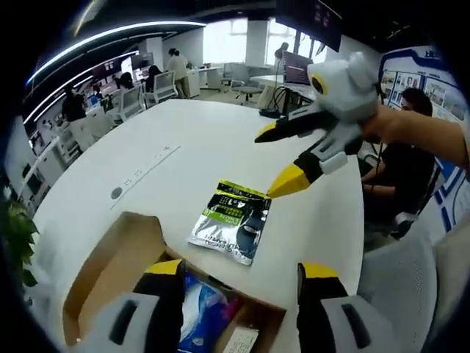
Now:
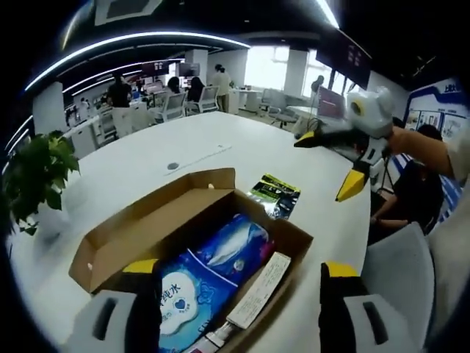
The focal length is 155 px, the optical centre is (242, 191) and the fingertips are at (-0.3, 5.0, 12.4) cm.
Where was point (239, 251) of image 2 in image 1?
[194, 329]
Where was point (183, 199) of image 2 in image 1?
[128, 247]
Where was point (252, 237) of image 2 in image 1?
[206, 309]
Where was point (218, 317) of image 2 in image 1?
out of view
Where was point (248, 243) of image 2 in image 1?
[202, 318]
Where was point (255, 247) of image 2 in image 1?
[213, 315]
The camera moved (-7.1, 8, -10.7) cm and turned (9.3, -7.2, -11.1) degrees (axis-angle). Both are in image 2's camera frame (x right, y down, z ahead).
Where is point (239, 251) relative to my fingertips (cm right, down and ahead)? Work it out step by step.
Same point in image 1: (194, 329)
Lens distortion: too large to triangulate
Estimated depth ≈ 21.1 cm
Right of the camera ≈ -0.3 cm
Down from the camera ≈ 8.6 cm
From the fingertips = (right, down, depth) − fingertips = (-0.3, 8.6, 21.1) − (-0.3, 5.0, 12.4) = (0.0, 3.6, 8.7) cm
Would closing now pinch that exact spot? no
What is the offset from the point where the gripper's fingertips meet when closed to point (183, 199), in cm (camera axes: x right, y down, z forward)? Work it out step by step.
Same point in image 1: (128, 247)
Lens distortion: too large to triangulate
Estimated depth ≈ 31.0 cm
Right of the camera ≈ -12.2 cm
Down from the camera ≈ 1.8 cm
From the fingertips = (right, down, depth) − fingertips = (-12.2, 1.8, 31.0) − (-0.3, 5.0, 12.4) = (-11.9, -3.2, 18.6) cm
Would closing now pinch that exact spot? no
